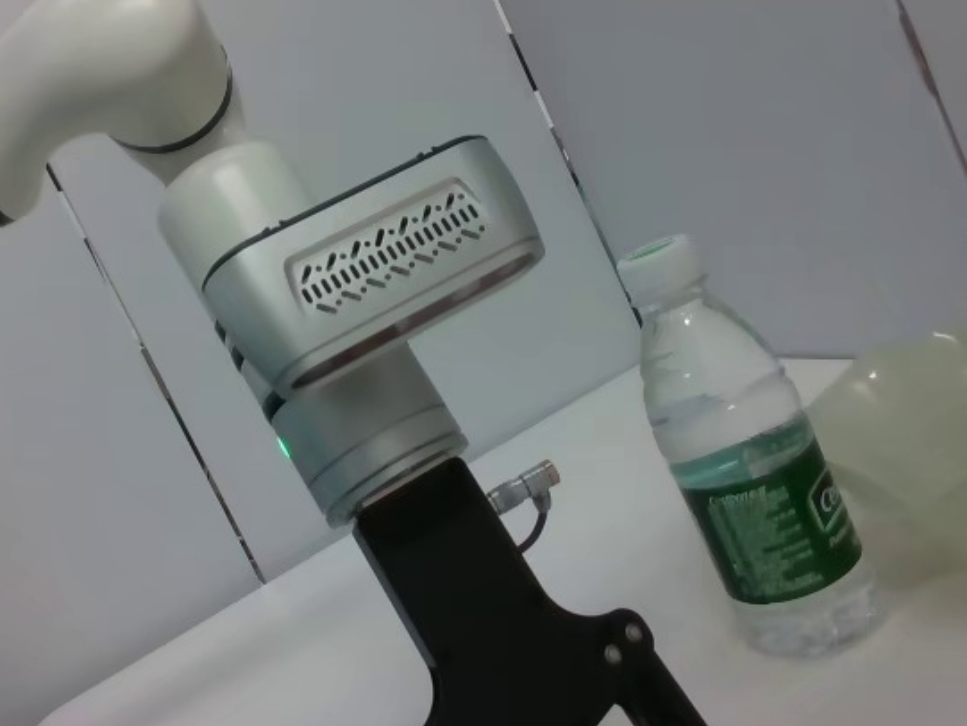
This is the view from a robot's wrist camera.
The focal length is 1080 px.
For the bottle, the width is 6 cm.
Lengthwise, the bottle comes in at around 18 cm.
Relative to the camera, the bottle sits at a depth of 43 cm.
